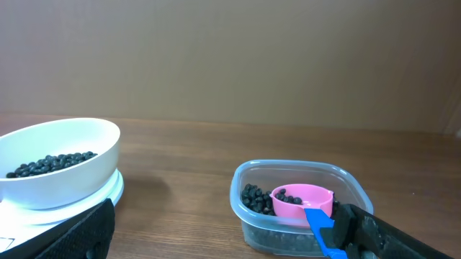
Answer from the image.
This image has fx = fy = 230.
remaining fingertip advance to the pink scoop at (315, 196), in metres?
0.177m

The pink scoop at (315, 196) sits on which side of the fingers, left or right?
right

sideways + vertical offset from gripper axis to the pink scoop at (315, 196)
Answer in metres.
0.117m right, 0.142m down

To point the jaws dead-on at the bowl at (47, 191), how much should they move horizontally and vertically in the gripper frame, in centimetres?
20.5cm left, 10.1cm down

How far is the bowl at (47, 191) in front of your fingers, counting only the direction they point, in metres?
0.135m

